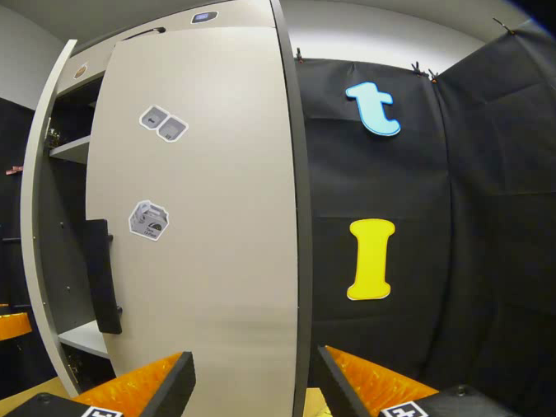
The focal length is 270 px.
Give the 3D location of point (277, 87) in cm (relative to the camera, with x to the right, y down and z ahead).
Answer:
(0.3, -17.3, 30.1)

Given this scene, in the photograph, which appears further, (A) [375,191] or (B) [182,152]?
(A) [375,191]

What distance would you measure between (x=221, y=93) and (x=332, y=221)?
2.113 ft

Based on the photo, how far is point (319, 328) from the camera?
2.703ft

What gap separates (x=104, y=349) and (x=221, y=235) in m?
0.363

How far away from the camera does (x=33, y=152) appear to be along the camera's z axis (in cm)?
33.1

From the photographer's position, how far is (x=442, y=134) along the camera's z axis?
2.829 feet

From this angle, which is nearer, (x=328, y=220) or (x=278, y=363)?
(x=278, y=363)

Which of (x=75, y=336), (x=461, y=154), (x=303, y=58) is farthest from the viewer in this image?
(x=303, y=58)

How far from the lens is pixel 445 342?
74.0 centimetres

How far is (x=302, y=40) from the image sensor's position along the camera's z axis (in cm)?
97.8

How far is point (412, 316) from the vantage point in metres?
0.808

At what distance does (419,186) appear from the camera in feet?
2.788

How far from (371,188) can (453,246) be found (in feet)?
1.324

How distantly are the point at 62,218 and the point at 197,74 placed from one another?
43.0 cm

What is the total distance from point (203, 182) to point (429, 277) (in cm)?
88.4

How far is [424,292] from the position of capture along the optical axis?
0.813 metres

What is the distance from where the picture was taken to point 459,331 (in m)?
0.698

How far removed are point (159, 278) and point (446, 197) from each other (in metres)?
0.964

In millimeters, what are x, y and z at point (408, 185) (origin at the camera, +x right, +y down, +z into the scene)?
(465, -101, 853)

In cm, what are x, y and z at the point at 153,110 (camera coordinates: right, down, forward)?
(-15.9, -15.3, 30.1)

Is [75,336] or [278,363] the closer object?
[278,363]

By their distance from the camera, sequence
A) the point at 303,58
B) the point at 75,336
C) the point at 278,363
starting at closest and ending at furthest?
the point at 278,363 < the point at 75,336 < the point at 303,58
